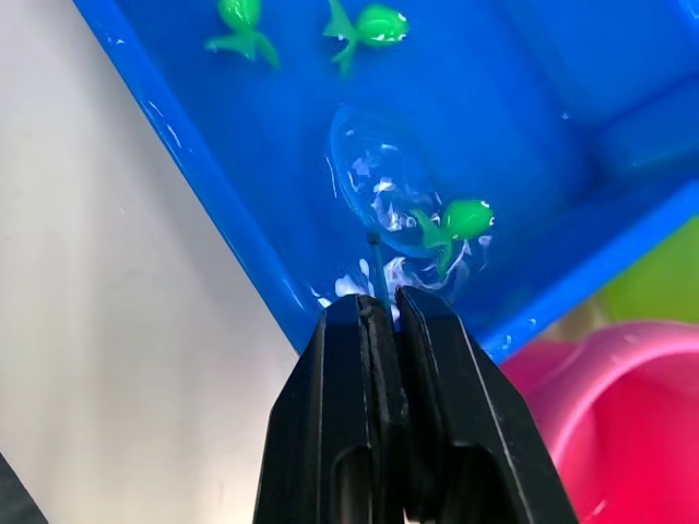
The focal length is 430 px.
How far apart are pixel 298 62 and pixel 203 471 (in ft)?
0.606

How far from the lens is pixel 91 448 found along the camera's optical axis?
0.181m

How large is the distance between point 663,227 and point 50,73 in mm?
257

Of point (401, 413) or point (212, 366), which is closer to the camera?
point (401, 413)

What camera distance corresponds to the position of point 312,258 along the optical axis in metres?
0.179

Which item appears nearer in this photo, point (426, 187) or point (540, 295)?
point (540, 295)

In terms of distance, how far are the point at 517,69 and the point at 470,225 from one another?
86mm

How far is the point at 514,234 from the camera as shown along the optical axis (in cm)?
19.5

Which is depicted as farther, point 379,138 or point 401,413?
point 379,138

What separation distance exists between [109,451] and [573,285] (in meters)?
0.195

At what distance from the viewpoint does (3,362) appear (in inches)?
6.99

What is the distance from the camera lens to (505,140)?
20.3 cm

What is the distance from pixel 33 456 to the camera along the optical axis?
17.7cm

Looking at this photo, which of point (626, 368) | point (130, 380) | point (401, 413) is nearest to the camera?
point (401, 413)

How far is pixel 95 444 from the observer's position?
0.596 ft

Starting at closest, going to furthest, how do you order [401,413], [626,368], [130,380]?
[401,413]
[626,368]
[130,380]

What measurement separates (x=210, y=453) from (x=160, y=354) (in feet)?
0.164

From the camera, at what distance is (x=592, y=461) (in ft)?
0.651

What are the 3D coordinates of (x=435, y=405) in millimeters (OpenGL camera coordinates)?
(12, -20, -60)

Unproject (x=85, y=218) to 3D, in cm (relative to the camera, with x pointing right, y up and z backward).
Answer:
(-11.7, 1.9, -18.8)

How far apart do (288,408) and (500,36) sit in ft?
0.696

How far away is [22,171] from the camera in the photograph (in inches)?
7.28

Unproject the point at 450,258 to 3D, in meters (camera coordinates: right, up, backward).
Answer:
(0.043, 0.001, -0.184)
